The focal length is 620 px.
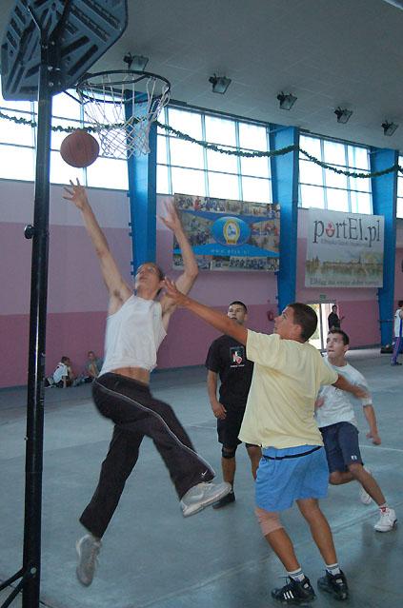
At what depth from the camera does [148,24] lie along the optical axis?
11278 millimetres

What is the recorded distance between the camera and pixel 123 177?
621 inches

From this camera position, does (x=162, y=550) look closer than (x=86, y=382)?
Yes

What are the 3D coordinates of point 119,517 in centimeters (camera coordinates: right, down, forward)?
(-67, 173, 507)

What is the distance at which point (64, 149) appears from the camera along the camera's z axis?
15.1 feet

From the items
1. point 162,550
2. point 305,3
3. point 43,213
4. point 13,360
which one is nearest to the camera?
point 43,213

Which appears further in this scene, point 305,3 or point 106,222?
point 106,222

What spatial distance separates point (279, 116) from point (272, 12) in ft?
20.3

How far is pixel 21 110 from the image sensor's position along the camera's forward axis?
45.2 ft

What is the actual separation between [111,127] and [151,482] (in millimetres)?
4463

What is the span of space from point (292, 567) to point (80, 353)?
1195cm

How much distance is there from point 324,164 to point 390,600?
16269 millimetres

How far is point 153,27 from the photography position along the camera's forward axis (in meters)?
11.4

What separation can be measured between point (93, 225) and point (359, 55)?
1130 centimetres

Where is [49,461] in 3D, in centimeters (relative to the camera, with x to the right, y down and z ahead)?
(-172, 178, 703)

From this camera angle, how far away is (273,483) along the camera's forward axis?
3.49m

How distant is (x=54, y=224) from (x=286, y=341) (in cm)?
1189

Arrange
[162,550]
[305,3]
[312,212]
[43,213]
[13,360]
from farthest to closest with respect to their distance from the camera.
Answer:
[312,212]
[13,360]
[305,3]
[162,550]
[43,213]

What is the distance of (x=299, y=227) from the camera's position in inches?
776

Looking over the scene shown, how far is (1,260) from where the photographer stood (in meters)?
13.7

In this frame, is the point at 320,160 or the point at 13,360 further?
the point at 320,160

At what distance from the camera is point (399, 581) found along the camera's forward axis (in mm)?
3648

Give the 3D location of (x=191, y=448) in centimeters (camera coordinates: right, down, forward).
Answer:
(-5, 83, 356)
